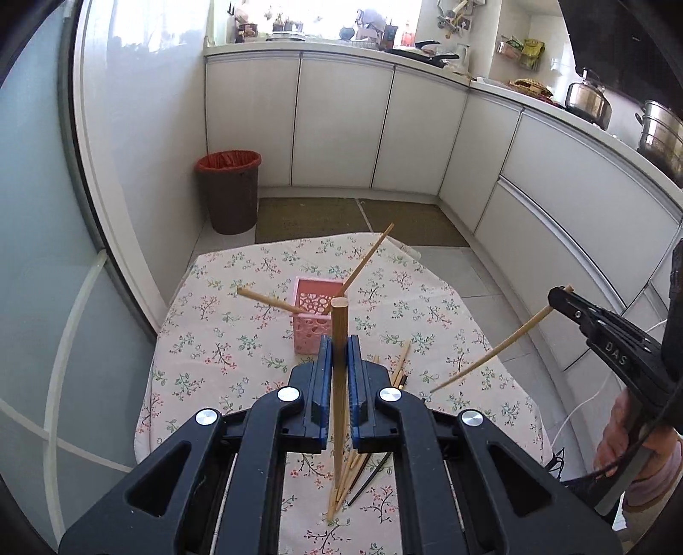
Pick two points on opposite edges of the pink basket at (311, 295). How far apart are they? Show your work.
Physical size ≈ 12.0 cm
Edges: (306, 354), (319, 279)
Size in pixels = √((319 - 306)² + (354 - 279)²) = 76 px
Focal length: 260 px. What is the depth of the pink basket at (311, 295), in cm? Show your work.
Depth = focal length · physical size / size in pixels = 260 · 12.0 / 76 = 41.1 cm
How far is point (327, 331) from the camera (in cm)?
36.4
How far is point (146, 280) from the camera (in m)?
0.373
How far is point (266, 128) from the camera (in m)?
0.975
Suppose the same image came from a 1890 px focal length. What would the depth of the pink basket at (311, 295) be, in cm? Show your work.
Depth = focal length · physical size / size in pixels = 1890 · 12.0 / 76 = 298.4 cm
